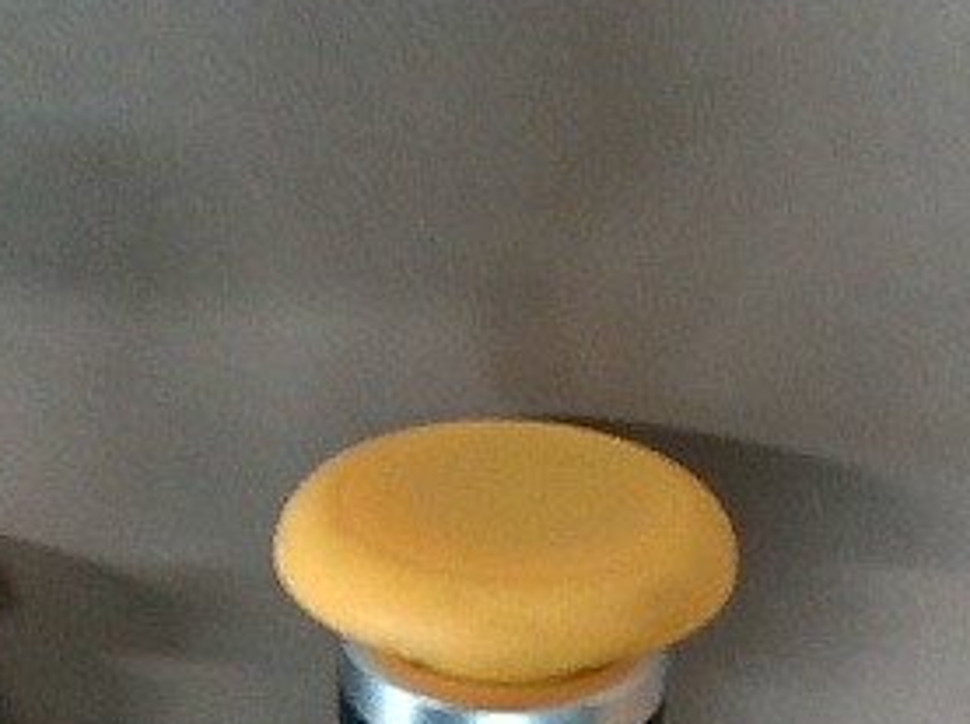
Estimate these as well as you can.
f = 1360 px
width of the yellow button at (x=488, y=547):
3.8 cm
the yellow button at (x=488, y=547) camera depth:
11.0 cm
